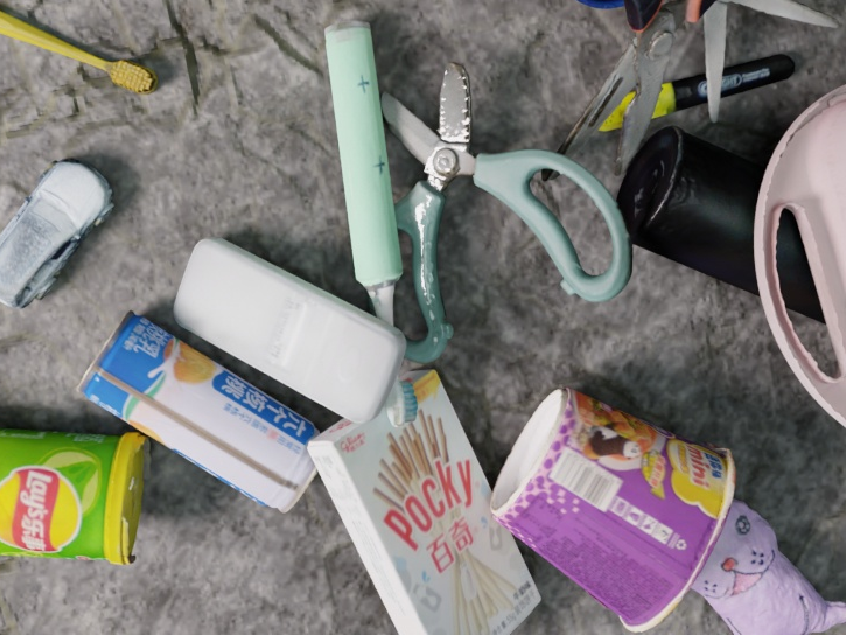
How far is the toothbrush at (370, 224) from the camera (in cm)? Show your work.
Edge pixels: (347, 24), (399, 426)
Physical size parallel to the image plane ≈ 22.2 cm
Size in the image = √((399 − 347)² + (426 − 24)²) = 405 px
Focal length ≈ 1070 px
Depth = focal length × physical size / size in the image = 1070 × 22.2 / 405 = 58.7 cm
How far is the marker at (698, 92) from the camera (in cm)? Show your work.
Edge pixels: (605, 119), (795, 63)
Physical size parallel to the image plane ≈ 11.4 cm
Size in the image = √((795 − 605)² + (119 − 63)²) = 198 px
Depth = focal length × physical size / size in the image = 1070 × 11.4 / 198 = 61.6 cm
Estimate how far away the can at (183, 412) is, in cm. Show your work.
Edge pixels: (102, 350), (313, 478)
Physical size parallel to the image plane ≈ 13.7 cm
Size in the image = √((313 − 102)² + (478 − 350)²) = 247 px
Depth = focal length × physical size / size in the image = 1070 × 13.7 / 247 = 59.3 cm
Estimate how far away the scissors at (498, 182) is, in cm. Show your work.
Edge pixels: (447, 65), (445, 347)
Physical size parallel to the image plane ≈ 15.3 cm
Size in the image = √((447 − 445)² + (347 − 65)²) = 282 px
Depth = focal length × physical size / size in the image = 1070 × 15.3 / 282 = 58.1 cm
